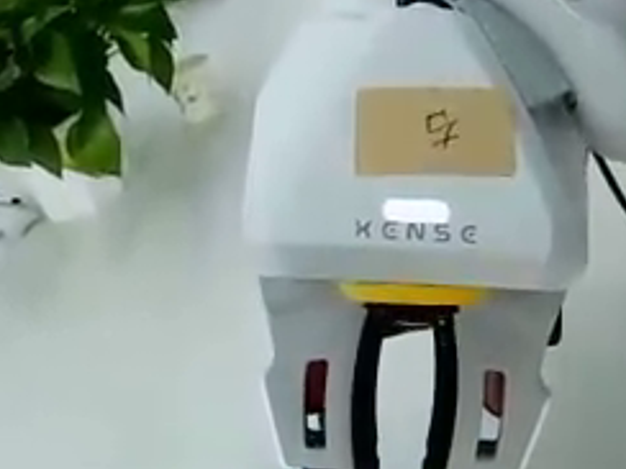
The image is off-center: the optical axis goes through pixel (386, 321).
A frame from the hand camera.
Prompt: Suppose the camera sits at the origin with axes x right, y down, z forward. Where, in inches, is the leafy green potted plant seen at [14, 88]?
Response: (-14.1, -8.3, 15.6)

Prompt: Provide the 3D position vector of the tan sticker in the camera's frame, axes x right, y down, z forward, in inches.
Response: (0.2, -1.1, 3.2)

